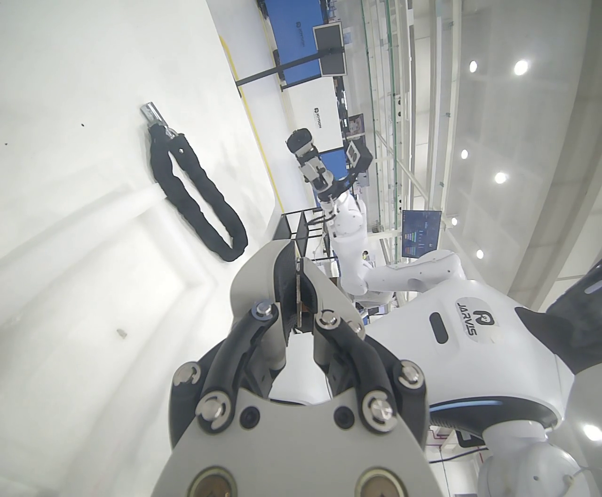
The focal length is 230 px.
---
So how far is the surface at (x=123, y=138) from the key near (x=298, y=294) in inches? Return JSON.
{"answer_in": 12.2}
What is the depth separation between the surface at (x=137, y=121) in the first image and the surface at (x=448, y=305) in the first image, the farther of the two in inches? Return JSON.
{"answer_in": 5.9}
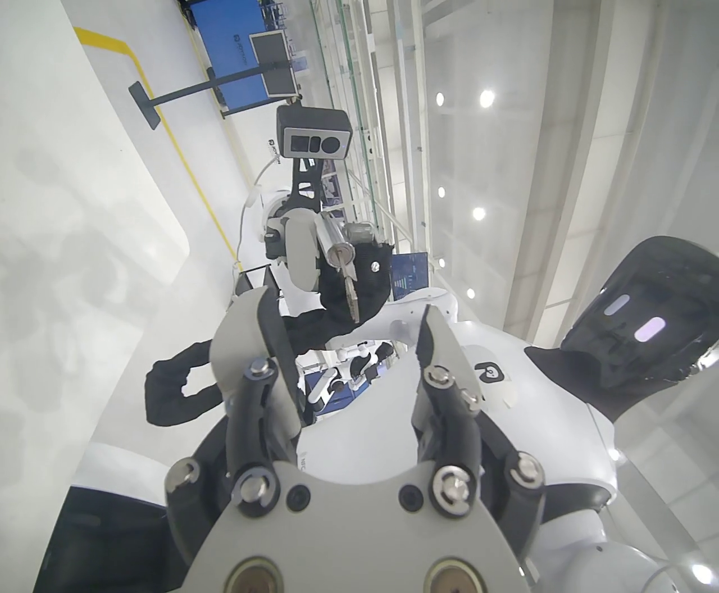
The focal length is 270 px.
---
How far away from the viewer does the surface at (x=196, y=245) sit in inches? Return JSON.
{"answer_in": 88.5}
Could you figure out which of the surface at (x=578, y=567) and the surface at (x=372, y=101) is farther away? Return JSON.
{"answer": "surface at (x=372, y=101)"}
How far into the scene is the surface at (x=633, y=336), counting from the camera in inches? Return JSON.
{"answer_in": 12.9}
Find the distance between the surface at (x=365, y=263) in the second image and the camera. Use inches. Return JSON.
{"answer_in": 7.4}
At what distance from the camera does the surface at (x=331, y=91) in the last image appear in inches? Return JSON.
{"answer_in": 191.0}
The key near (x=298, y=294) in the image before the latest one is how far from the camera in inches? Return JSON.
{"answer_in": 4.7}
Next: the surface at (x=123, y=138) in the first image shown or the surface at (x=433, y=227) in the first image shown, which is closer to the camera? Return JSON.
{"answer": "surface at (x=123, y=138) in the first image shown"}
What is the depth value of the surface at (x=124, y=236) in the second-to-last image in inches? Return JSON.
{"answer_in": 9.4}
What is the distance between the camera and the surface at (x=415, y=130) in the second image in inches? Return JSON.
{"answer_in": 188.4}
